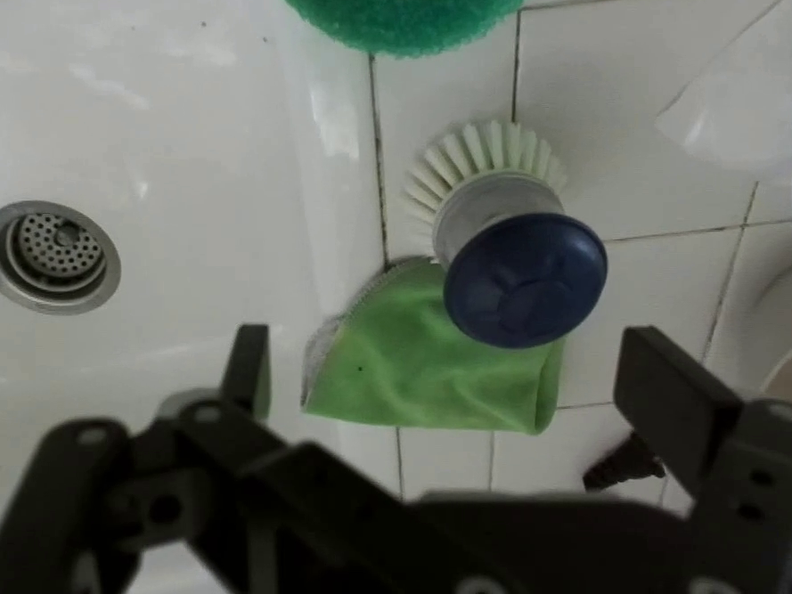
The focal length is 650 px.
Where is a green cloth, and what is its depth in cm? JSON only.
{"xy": [405, 374], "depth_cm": 32.4}
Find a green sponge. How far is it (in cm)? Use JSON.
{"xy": [402, 4], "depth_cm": 20.6}
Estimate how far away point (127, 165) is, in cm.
49.1
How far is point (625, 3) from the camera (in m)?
0.246
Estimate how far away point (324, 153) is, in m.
0.276
